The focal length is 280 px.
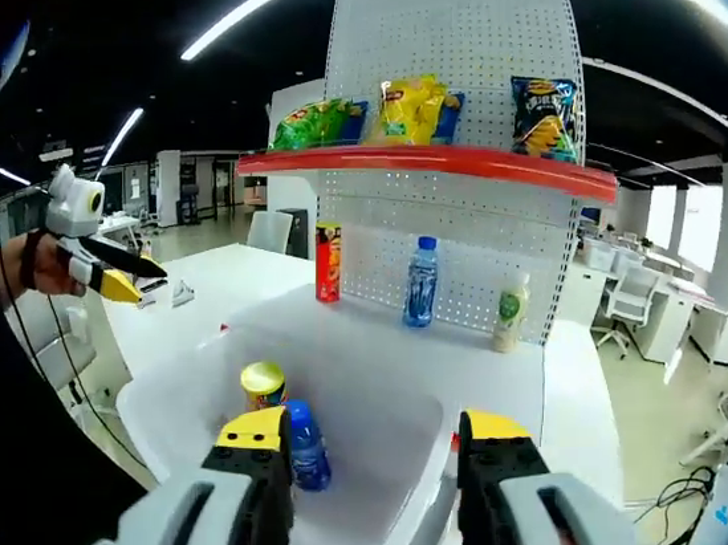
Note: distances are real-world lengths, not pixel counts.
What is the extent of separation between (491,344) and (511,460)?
1.862 ft

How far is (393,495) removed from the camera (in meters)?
0.351

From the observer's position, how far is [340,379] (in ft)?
1.336

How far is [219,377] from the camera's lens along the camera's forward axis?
438mm

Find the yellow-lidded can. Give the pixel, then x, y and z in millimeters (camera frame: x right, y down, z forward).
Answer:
[263, 383], at (-151, 163, 371)

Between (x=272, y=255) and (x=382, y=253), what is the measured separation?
120.4cm

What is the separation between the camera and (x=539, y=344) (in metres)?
0.563

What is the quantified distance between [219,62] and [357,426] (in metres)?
3.812

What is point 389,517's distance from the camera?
1.035 feet

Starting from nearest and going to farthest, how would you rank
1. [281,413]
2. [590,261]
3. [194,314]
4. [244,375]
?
[281,413], [244,375], [194,314], [590,261]

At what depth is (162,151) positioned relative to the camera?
5.314 metres

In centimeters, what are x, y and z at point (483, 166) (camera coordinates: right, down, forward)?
(14.1, -12.8, 29.5)

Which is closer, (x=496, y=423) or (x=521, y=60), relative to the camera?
(x=496, y=423)

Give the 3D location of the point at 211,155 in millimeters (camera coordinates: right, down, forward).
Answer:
(-4185, -3178, 6329)

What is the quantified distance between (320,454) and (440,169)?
0.426 metres

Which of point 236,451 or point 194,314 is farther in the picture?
point 194,314

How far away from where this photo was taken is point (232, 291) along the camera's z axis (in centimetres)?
119.0

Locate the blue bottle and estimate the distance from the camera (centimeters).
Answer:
[305,446], 32.2 centimeters

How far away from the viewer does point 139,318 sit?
2.832ft
